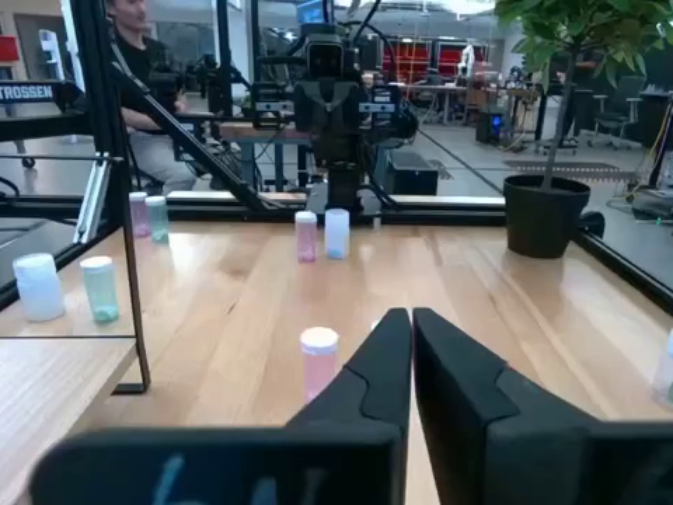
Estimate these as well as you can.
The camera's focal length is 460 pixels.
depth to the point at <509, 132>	412.0 cm
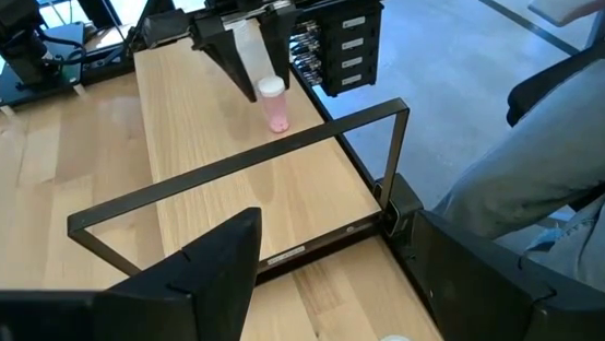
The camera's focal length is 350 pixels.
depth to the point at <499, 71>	183.8 cm
